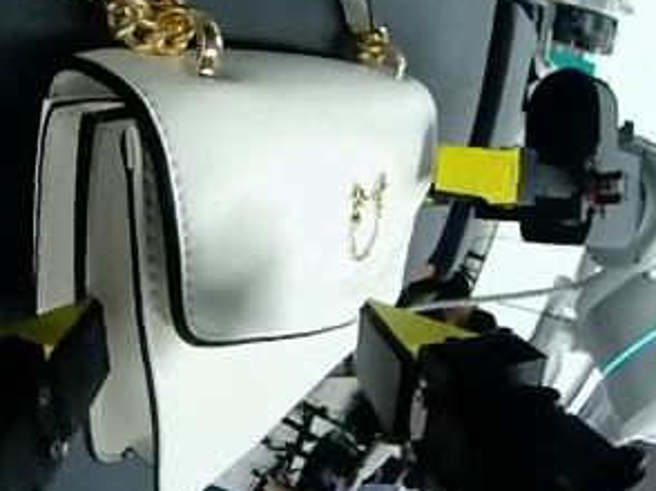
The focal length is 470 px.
Which one is closer up, the small gold clasp at (369, 210) or the surface at (146, 83)? the surface at (146, 83)
Which has more distance from the camera: the surface at (422, 420) or the surface at (317, 150)? the surface at (317, 150)
How far are the surface at (422, 420) and the small gold clasp at (369, 210) from each other? Measure in m. 0.109 metres
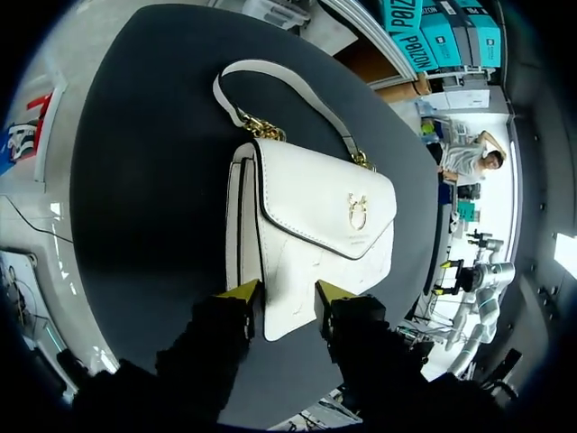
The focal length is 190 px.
Which one is closer up, the surface at (149, 345) or the surface at (268, 62)? the surface at (149, 345)
Which has more distance from the camera: the surface at (418, 131) or the surface at (269, 218)? the surface at (418, 131)
How far are the surface at (149, 345) and the bag at (315, 225) from each other? Measure in m. 0.183 metres
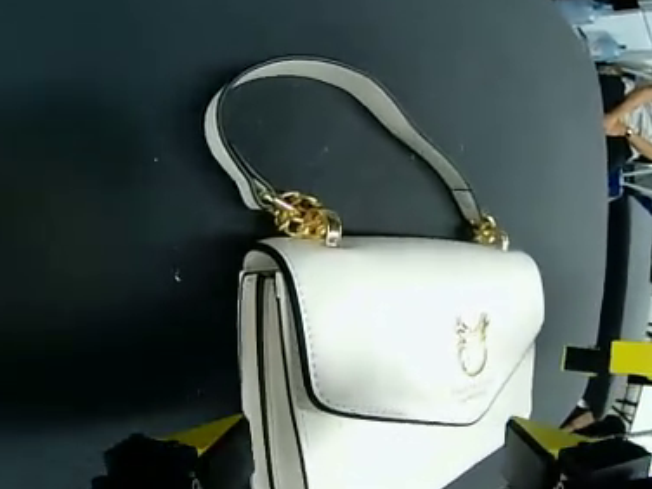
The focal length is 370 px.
Which one is closer up, the surface at (382, 174) or the surface at (547, 28)? the surface at (382, 174)
Which has more distance from the camera: the surface at (599, 479) or the small gold clasp at (470, 342)? the small gold clasp at (470, 342)
How far are the small gold clasp at (470, 342) and the short curved strap handle at (344, 82) from each other? Measure in m. 0.150 metres
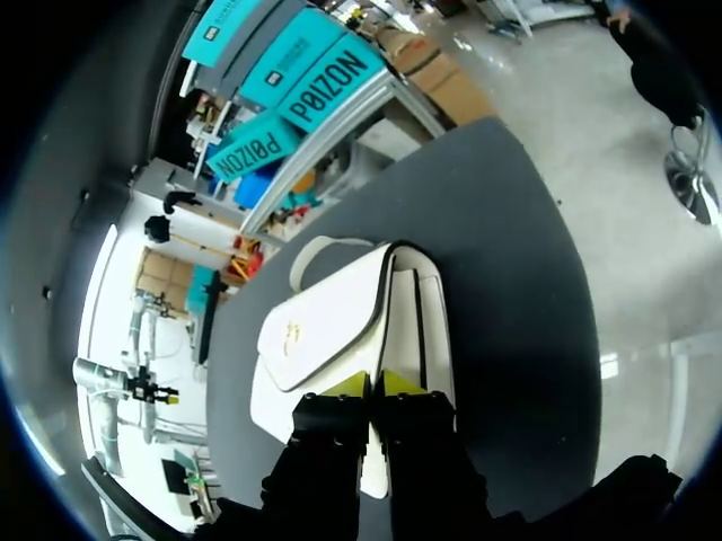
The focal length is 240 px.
Which one is closer up, the surface at (326, 99) or the surface at (543, 121)? the surface at (326, 99)
Which has more distance from the camera: the surface at (230, 348) or the surface at (439, 274)? the surface at (230, 348)
How far are the surface at (425, 220) and the surface at (230, 348) from each other? Measure in m. 0.610 metres
